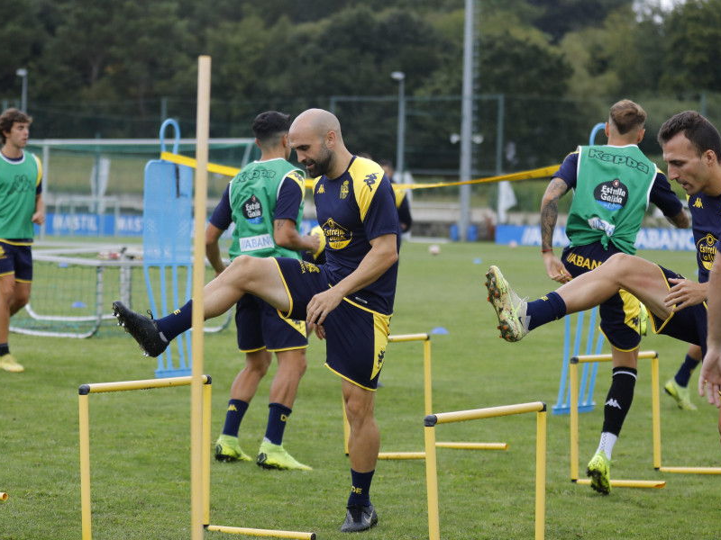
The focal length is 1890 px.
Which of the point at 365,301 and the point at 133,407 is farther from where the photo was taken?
the point at 133,407

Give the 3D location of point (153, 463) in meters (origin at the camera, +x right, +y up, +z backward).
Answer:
(-1.33, -1.25, -12.18)

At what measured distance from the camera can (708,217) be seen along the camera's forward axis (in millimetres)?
9450

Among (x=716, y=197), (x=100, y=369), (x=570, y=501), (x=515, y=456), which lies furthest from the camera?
(x=100, y=369)

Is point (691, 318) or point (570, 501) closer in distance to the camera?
point (691, 318)

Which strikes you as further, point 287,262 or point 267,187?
point 267,187

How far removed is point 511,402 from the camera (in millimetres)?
17008

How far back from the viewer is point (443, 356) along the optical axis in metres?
22.1

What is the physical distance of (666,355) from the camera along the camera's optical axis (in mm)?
23196

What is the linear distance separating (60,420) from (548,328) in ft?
47.7

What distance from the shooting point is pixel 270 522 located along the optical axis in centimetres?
1005

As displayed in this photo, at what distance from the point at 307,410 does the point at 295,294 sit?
6.24m

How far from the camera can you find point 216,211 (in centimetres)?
1299

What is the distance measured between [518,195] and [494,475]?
6675 centimetres

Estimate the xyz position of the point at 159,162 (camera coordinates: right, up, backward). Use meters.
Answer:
(-1.85, 0.99, -17.40)

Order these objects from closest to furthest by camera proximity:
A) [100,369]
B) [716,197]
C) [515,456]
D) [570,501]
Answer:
[716,197]
[570,501]
[515,456]
[100,369]

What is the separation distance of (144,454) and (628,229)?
3.60m

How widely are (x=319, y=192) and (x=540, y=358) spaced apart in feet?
40.7

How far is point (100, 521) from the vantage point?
9.74 m

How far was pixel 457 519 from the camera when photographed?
34.0ft

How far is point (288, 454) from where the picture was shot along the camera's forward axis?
12824mm

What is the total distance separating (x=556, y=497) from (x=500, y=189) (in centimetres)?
6609

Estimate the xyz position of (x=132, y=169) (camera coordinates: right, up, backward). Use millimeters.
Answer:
(-9071, 4006, -75370)
